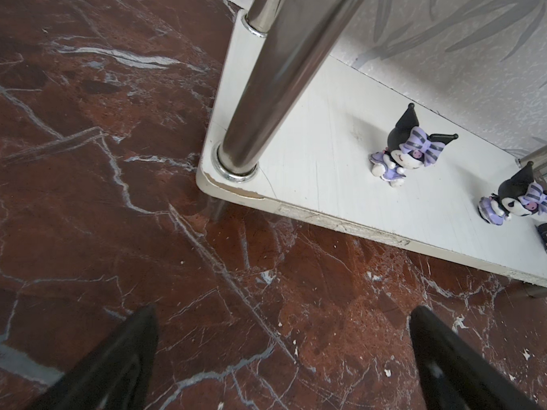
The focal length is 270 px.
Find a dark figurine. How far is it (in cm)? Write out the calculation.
Pixel: (413, 150)
Endpoints: (389, 134), (429, 165)
Size in pixels = sqrt((429 - 389)**2 + (165 - 134)**2) = 51 px
True size ~ 3.9 cm
Distance = focal length * true size / size in pixels = 270 * 3.9 / 51 = 20.6 cm
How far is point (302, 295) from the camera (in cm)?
22.1
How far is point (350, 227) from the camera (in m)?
0.201
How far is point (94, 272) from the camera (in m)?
0.166
